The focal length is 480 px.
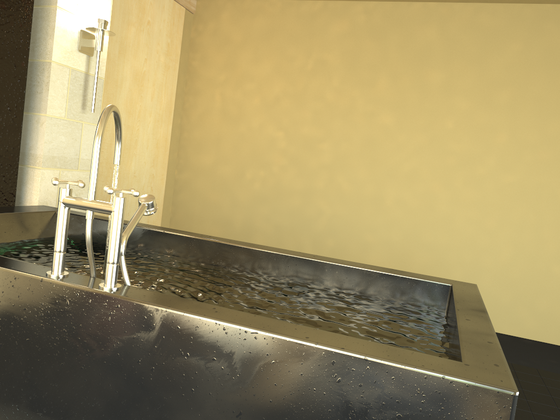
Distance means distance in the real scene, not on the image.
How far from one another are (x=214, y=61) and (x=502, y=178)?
2.83 m

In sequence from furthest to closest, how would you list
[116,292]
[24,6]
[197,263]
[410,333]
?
1. [24,6]
2. [197,263]
3. [410,333]
4. [116,292]

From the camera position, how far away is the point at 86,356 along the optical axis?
46.2 inches

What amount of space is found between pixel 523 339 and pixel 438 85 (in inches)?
86.1

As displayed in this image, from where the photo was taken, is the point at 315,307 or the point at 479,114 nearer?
the point at 315,307

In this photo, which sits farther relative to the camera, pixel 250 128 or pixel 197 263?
pixel 250 128

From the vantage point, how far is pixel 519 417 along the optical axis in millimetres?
2473

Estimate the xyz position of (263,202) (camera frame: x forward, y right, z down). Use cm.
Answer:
(461, -16, 0)

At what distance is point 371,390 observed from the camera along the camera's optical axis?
0.96 meters

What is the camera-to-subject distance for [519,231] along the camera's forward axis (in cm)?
392

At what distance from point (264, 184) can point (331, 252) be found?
2.96 feet

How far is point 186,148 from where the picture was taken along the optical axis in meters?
4.85

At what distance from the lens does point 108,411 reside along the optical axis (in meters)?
1.16

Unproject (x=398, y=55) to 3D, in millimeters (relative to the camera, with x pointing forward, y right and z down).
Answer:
(4186, 1022, -1270)

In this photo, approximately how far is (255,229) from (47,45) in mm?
2446

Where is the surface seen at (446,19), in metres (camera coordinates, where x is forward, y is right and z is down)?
(4.06, 1.39, -1.53)

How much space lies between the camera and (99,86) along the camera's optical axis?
3190 mm

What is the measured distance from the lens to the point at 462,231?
406 cm

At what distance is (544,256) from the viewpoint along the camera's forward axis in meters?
3.87

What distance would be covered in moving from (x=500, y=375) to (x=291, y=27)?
405 centimetres

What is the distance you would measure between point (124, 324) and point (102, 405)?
21 centimetres

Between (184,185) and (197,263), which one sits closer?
(197,263)

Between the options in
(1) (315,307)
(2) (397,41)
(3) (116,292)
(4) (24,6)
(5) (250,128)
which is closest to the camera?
(3) (116,292)
